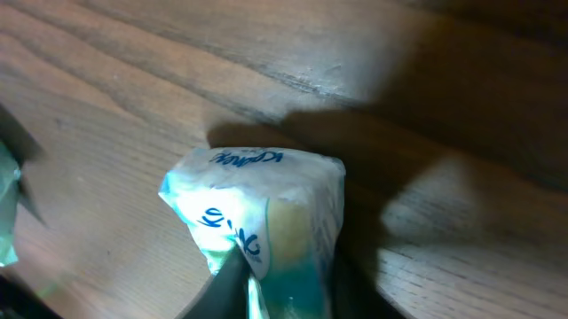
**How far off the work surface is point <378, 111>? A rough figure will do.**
0.00m

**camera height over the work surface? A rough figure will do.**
0.07m

